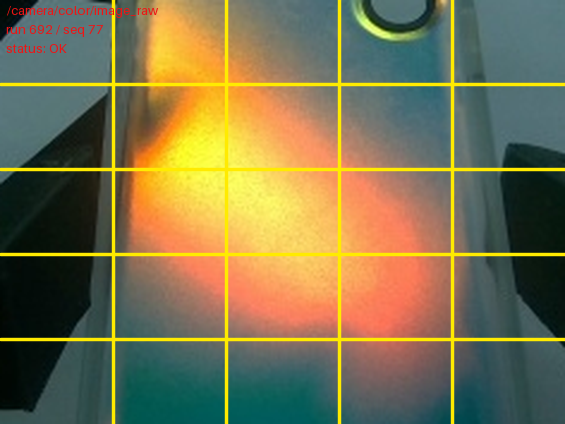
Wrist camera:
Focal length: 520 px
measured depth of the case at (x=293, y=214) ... 8 cm
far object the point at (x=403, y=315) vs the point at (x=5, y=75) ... The point at (x=5, y=75)
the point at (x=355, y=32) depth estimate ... 9 cm
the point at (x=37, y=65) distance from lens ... 34 cm
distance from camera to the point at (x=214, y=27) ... 9 cm
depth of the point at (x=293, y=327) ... 8 cm
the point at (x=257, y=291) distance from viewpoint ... 8 cm
